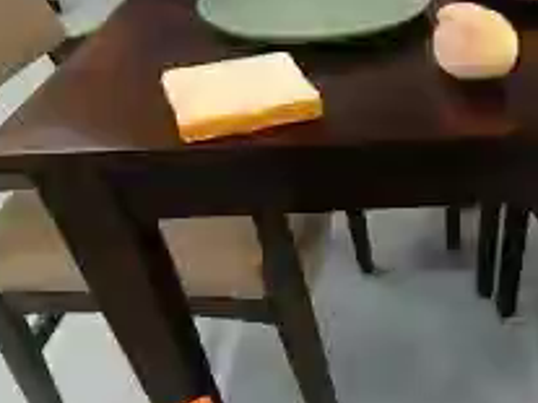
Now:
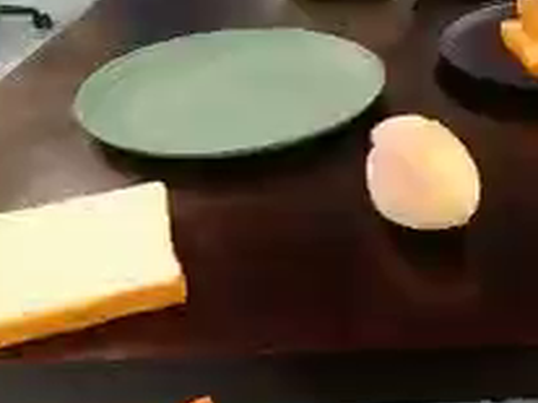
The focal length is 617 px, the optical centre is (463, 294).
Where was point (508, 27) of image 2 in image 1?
out of view
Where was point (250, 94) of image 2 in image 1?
[326, 8]
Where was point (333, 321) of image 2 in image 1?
[423, 127]
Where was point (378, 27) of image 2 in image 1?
out of view
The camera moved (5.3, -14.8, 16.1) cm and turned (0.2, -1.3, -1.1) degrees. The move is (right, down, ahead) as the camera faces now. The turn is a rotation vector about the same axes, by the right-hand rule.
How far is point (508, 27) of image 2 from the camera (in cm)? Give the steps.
Match in image 1: out of view, so can't triangulate
Depth ≈ 62.6 cm
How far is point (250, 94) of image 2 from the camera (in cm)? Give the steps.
Match in image 1: (326, 8)
Lens distortion: small
Without the rotation = (326, 8) rotated by (-0.2, 1.3, 1.1) degrees = (346, 10)
Shift in x = 346 − 250 = 96 px
Pixels from centre = 346 − 463 = -117 px
Depth = (focal length × move right − pixels from centre × move ahead) ÷ shift = (617 × 5.3 − (-117) × 16.1) ÷ 96 = (3270.1 − (-1883.7)) ÷ 96 = 5153.8 ÷ 96 = 53.7 cm
